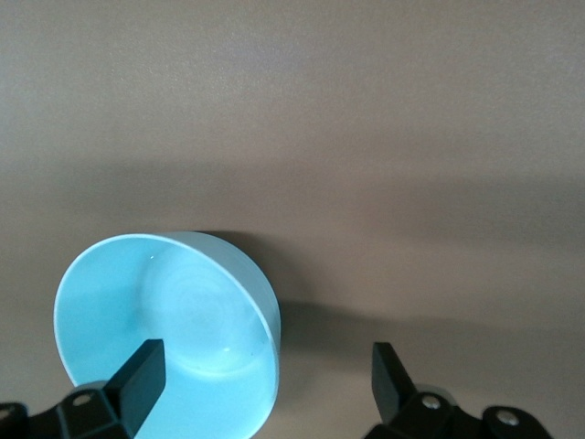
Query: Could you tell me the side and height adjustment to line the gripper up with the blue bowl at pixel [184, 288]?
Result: 5.4 centimeters left, 1.5 centimeters up
